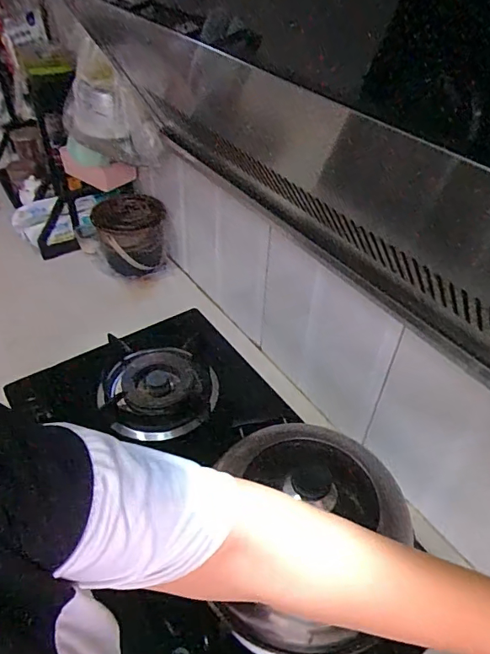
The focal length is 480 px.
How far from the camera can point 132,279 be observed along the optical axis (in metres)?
1.12

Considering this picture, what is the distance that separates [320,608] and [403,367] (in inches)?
16.68

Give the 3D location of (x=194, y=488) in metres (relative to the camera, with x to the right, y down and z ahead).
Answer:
(-0.034, 0.108, 0.322)

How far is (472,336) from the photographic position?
0.44 meters

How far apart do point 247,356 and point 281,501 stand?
2.047ft

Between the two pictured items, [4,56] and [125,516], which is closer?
[125,516]

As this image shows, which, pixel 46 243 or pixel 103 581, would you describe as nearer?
pixel 103 581

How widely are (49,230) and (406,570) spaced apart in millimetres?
1115

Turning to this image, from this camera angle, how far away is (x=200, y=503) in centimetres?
31.4

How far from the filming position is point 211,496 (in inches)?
12.82

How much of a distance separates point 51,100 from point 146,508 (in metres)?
1.15

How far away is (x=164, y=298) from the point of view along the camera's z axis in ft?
3.60

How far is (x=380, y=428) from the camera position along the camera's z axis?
79.1 centimetres

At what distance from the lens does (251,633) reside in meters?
0.50

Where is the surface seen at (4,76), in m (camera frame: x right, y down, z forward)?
(-0.638, -0.665, 1.276)

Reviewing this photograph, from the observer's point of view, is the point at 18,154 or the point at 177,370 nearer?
the point at 177,370

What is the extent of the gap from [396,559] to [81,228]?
41.74 inches

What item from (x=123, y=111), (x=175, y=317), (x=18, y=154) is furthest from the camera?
(x=18, y=154)

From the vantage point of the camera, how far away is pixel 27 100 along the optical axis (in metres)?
1.24

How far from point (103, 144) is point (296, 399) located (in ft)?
2.02

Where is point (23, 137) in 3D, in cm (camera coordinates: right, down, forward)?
(-61.4, -52.5, 133.5)

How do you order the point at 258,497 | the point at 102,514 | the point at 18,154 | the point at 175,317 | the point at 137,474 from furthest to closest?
the point at 18,154 > the point at 175,317 > the point at 258,497 > the point at 137,474 > the point at 102,514

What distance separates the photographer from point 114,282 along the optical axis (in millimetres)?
1124
